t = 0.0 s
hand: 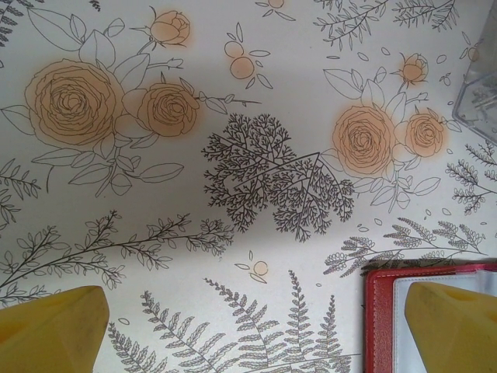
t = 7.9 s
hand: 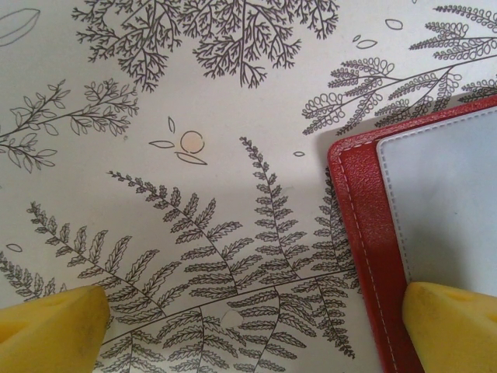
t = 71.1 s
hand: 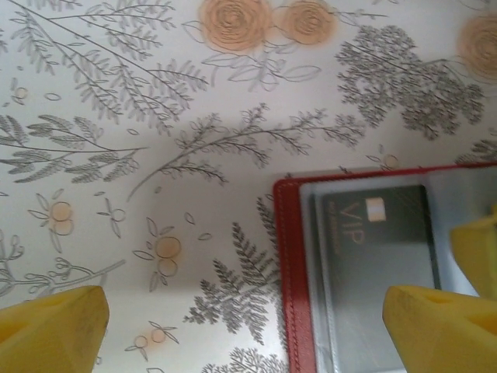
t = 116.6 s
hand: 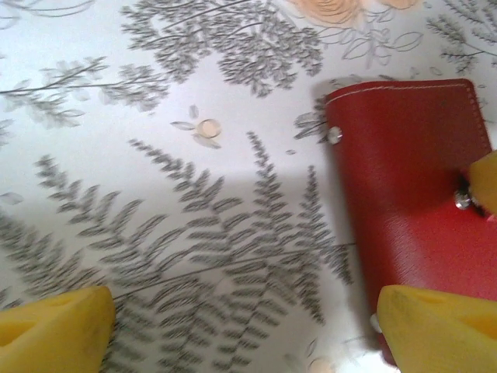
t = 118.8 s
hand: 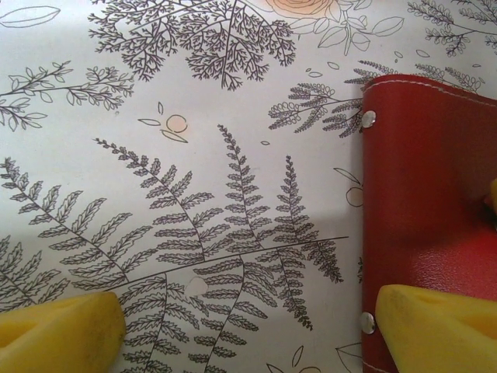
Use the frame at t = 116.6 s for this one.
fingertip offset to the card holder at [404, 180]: Right by 0.055m, up by 0.025m, forward by 0.033m.
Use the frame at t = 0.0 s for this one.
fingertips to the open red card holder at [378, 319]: 0.101m.
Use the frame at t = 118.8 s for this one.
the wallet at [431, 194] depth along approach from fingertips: 0.022m.
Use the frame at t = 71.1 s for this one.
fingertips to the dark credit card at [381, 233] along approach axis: 0.053m.
